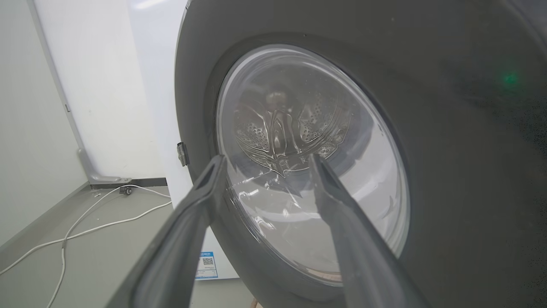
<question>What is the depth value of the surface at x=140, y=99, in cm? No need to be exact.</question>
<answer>The camera is 95 centimeters from the surface at x=140, y=99.</answer>
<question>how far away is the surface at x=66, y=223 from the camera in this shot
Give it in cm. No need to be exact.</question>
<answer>About 89 centimeters.</answer>
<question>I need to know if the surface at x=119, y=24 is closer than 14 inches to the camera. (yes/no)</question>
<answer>No.</answer>
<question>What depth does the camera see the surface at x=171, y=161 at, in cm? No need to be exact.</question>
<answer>It's 45 centimeters away.</answer>
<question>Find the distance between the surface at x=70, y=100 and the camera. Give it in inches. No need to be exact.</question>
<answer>37 inches, roughly.</answer>
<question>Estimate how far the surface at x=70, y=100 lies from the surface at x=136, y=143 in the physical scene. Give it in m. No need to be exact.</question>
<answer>approx 0.35 meters</answer>
